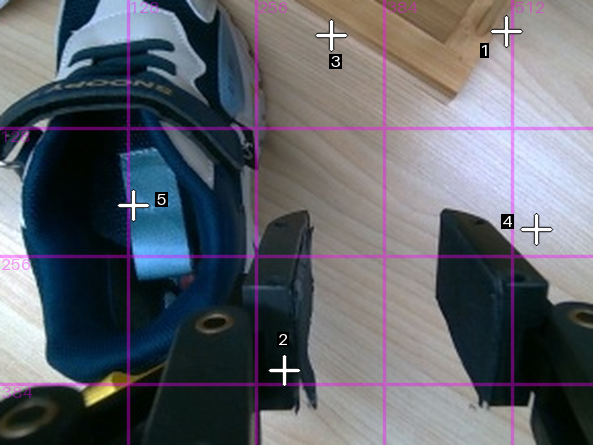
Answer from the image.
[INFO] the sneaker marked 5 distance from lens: 7.2 in.
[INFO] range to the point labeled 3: 9.8 in.
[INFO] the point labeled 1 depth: 9.5 in.
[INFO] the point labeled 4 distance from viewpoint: 9.0 in.
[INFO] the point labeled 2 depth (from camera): 3.0 in.
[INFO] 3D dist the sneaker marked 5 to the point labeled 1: 8.7 in.
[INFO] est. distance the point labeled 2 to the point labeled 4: 8.0 in.
